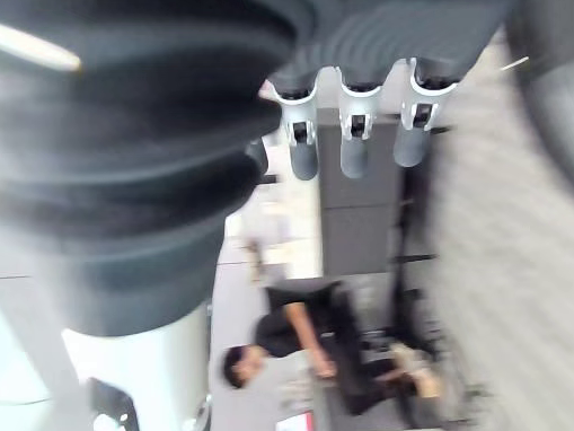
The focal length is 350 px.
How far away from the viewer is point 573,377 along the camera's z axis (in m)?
1.002

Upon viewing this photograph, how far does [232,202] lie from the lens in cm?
7.1

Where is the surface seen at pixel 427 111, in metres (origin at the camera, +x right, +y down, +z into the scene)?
(0.058, -0.043, 0.147)

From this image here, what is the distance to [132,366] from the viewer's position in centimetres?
8.8

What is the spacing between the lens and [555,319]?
105.2 centimetres

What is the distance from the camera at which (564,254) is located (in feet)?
3.278

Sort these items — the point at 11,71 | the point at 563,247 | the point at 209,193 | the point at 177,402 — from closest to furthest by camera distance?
the point at 11,71 → the point at 209,193 → the point at 177,402 → the point at 563,247

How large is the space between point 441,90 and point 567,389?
1.325 meters

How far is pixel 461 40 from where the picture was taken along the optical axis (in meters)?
0.083

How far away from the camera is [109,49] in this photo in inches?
1.81

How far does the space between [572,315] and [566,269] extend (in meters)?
0.133

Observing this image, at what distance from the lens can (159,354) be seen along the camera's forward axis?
8.7 centimetres

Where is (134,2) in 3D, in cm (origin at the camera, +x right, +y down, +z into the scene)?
(-1.8, -2.5, 4.4)

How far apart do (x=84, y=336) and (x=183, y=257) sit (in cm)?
3.3

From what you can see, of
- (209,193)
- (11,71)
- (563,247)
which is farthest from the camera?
(563,247)

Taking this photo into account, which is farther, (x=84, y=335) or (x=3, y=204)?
(x=84, y=335)

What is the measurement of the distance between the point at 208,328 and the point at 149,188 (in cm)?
5.2

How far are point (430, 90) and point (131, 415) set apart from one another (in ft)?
0.464

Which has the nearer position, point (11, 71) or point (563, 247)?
point (11, 71)

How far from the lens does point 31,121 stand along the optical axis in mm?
51

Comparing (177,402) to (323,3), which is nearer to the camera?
(323,3)

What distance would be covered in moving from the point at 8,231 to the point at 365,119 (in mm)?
139

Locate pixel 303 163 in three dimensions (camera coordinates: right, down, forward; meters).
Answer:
(0.009, -0.027, 0.181)
